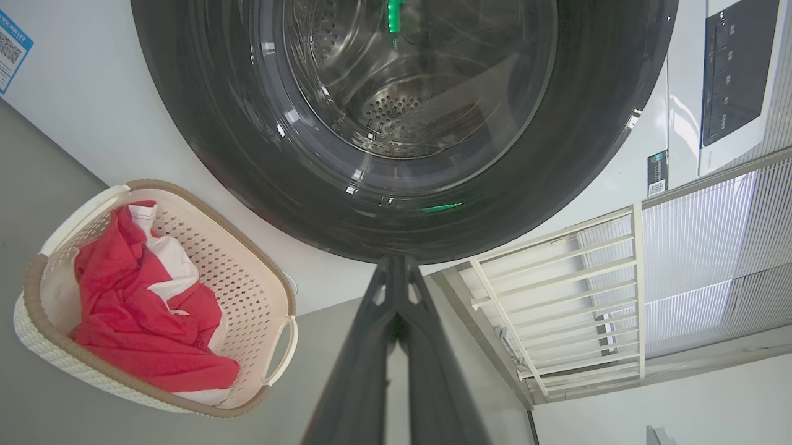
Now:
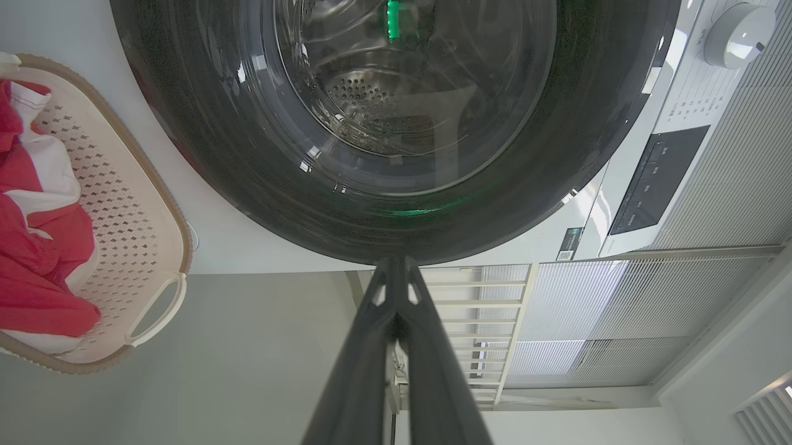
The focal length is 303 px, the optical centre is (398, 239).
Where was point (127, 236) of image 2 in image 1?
[243, 297]
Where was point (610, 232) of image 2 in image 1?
[702, 144]
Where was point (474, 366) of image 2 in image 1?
[603, 341]
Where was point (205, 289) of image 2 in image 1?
[315, 327]
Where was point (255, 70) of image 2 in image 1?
[290, 123]
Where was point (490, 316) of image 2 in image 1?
[604, 283]
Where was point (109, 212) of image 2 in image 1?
[224, 282]
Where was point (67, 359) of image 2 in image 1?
[223, 407]
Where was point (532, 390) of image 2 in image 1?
[684, 354]
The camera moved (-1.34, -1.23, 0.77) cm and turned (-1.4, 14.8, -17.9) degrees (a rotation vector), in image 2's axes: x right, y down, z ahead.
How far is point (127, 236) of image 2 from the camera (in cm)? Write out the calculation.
Same point in image 1: (243, 297)
Lens distortion: too large to triangulate
Depth by eye ≈ 43.7 cm
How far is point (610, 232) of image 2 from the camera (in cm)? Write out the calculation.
Same point in image 1: (702, 144)
Lens distortion: too large to triangulate
Depth by eye ≈ 46.2 cm
